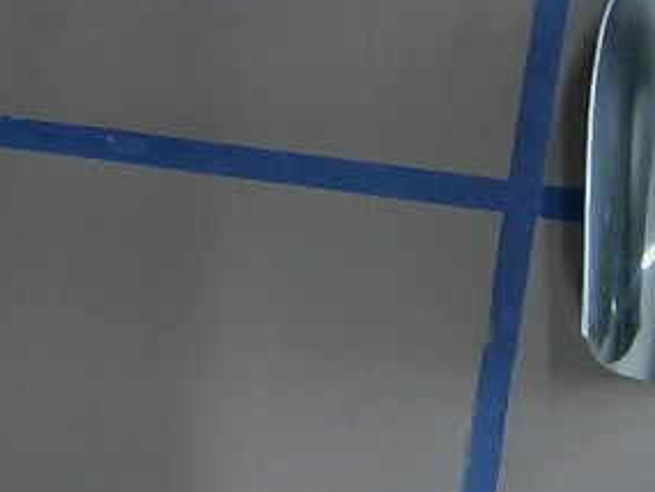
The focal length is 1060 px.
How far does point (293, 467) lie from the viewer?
1.087ft

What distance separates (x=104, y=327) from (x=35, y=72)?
0.082 m

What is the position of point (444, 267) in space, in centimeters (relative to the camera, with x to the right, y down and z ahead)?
(3.5, 0.6, 33.0)

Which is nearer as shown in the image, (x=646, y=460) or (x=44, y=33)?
(x=44, y=33)

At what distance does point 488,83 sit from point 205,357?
0.391 feet

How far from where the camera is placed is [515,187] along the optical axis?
32.9 cm

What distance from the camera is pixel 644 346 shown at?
1.056ft

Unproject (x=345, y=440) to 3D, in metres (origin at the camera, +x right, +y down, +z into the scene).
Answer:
(0.005, 0.059, 0.332)

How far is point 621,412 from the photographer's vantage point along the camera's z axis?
0.336 meters

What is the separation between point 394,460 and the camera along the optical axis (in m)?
0.333

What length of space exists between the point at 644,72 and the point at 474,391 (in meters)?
0.105

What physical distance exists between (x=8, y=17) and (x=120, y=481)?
0.148 m

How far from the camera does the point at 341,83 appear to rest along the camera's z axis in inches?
12.73

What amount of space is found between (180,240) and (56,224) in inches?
1.53

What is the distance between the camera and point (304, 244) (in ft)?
1.072

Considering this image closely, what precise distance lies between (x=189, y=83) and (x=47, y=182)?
5.4 cm

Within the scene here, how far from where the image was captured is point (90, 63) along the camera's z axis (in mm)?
318

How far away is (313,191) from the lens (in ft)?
1.068

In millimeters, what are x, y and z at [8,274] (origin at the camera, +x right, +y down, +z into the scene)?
(-99, 9, 322)
